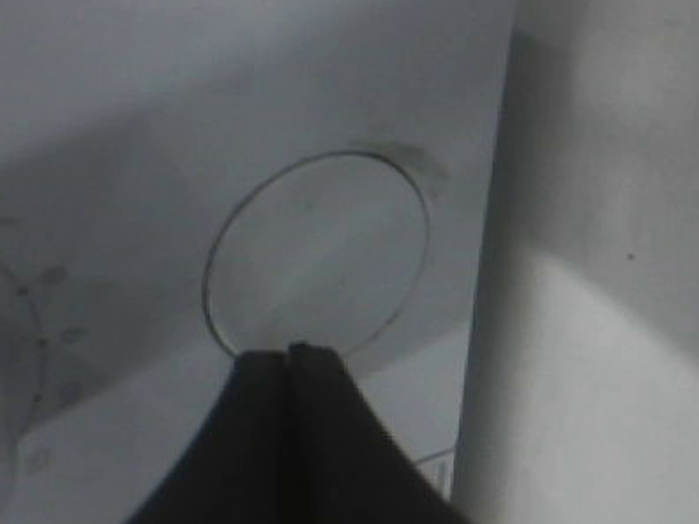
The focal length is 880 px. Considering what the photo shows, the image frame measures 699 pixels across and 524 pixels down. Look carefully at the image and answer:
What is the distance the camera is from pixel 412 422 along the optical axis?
156mm

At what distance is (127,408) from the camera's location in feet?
0.404

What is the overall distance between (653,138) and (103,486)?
0.305 ft

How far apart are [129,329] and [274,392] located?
0.99 inches

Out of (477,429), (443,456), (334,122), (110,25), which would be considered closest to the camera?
(110,25)

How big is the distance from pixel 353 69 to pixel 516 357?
3.00 inches

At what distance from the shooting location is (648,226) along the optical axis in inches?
5.23

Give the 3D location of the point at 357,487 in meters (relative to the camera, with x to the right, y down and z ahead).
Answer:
(0.001, 0.021, 0.084)

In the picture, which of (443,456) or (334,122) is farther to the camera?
(443,456)

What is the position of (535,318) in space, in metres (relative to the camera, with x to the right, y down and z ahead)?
(0.033, 0.010, 0.162)

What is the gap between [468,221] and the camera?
0.454 feet

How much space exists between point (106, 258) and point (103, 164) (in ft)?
0.042

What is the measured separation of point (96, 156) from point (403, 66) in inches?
1.71

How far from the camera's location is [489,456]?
0.186 m

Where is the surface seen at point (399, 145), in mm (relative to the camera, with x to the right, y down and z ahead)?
(7, -17, 125)

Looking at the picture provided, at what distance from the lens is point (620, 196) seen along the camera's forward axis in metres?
0.136

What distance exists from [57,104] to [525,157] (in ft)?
0.280

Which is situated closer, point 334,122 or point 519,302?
point 334,122

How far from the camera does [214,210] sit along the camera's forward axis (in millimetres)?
114

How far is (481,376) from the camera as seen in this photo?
183mm

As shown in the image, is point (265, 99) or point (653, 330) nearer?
point (265, 99)

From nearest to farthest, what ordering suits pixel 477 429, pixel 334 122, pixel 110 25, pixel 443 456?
pixel 110 25 → pixel 334 122 → pixel 443 456 → pixel 477 429

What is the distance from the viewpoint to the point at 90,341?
0.114 meters
